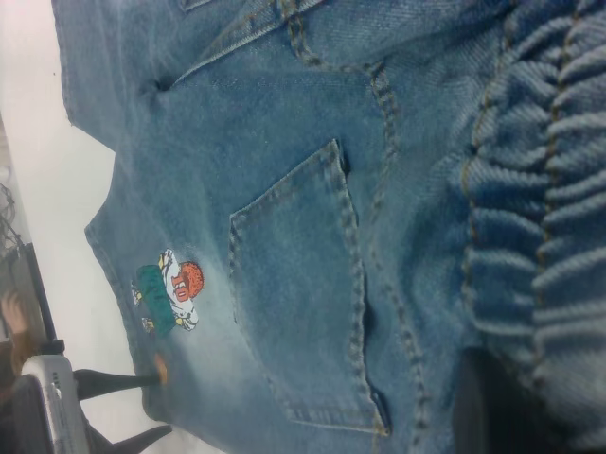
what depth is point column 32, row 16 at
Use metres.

Looks like 0.586 m.

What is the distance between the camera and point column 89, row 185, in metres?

About 0.569 m.

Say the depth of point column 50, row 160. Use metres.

It's 0.681 m away.

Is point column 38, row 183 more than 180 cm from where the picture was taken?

nope

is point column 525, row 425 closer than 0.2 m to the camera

yep

